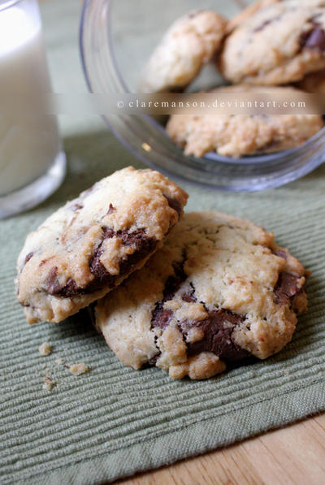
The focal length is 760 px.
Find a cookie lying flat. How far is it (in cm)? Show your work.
Pixel: (205, 300)
Edges: (105, 337), (300, 264)
Apparent size = √((300 - 105)² + (337 - 264)²) = 208 px
Real size ≈ 7.4 cm
Distance = focal length × real size / apparent size = 760 × 7.4 / 208 = 27.0 cm
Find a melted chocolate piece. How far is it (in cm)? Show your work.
Pixel: (100, 269)
Edges: (50, 294), (153, 238)
Apparent size = √((153 - 50)² + (294 - 238)²) = 117 px
Real size ≈ 3.9 cm
Distance = focal length × real size / apparent size = 760 × 3.9 / 117 = 25.3 cm
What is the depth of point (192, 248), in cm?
28.4
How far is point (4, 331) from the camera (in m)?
0.30
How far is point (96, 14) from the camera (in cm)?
35.5
